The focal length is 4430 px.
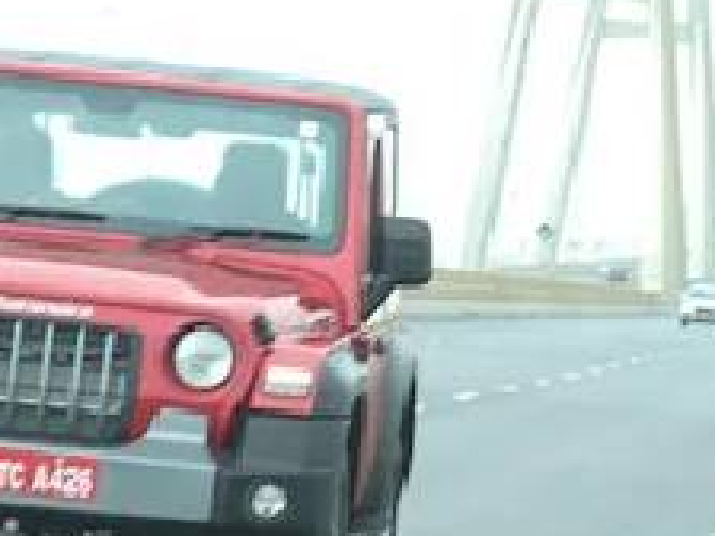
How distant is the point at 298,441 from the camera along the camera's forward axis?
12.4 metres

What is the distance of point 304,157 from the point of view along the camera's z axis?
14.0m

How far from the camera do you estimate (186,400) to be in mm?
12435

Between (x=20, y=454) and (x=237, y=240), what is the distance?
1.65 metres

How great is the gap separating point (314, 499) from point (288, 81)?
2237 millimetres

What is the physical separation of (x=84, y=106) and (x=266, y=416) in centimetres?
189

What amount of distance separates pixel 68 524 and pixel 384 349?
2331mm

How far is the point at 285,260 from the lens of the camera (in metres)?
13.7

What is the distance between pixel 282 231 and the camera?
1379cm

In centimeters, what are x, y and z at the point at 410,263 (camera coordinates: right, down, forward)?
(16, -1, 1380)

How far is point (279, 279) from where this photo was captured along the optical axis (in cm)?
1354

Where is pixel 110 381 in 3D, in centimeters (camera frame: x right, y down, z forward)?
(-70, 32, 1246)

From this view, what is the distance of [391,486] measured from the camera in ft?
48.6

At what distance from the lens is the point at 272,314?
12.8 metres

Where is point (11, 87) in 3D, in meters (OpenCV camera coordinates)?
(-1.09, -0.57, 13.94)

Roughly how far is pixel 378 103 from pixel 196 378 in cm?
228

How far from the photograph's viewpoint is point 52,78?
13.9m
